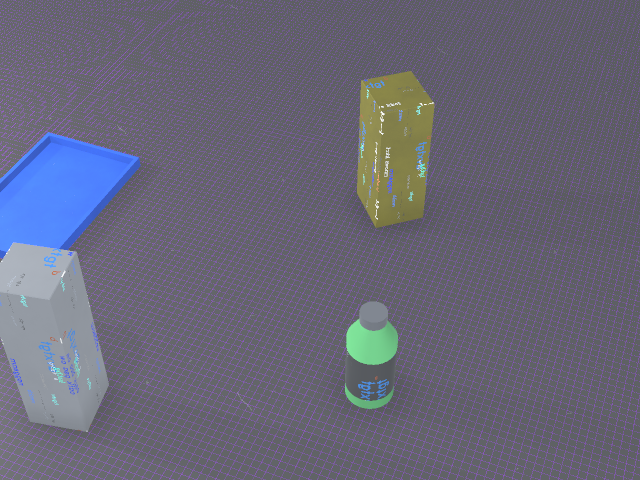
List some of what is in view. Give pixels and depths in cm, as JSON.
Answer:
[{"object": "box", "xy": [394, 147], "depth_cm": 119.8}, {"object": "tray", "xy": [59, 191], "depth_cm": 133.5}]

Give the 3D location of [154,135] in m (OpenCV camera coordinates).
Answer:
(-0.249, -0.157, 1.434)

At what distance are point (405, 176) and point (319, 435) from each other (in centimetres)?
37.2

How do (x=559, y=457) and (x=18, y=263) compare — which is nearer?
(x=18, y=263)

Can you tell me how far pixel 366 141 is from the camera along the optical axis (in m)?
1.242

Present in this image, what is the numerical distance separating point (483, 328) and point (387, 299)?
4.88 inches

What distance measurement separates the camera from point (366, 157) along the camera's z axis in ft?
4.124

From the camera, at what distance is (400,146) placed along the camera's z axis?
1.200 meters

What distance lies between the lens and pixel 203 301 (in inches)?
46.80

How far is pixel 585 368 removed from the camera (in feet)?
3.651

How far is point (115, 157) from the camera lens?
1382mm

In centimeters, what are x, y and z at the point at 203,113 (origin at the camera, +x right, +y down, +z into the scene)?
(-18.0, -19.6, 147.4)

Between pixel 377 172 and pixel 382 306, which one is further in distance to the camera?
pixel 377 172

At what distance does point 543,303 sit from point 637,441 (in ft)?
0.705

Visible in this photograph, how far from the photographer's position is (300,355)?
1126mm

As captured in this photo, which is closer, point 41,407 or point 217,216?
point 41,407

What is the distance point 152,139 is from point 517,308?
0.602 metres

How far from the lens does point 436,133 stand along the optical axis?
143.9 centimetres
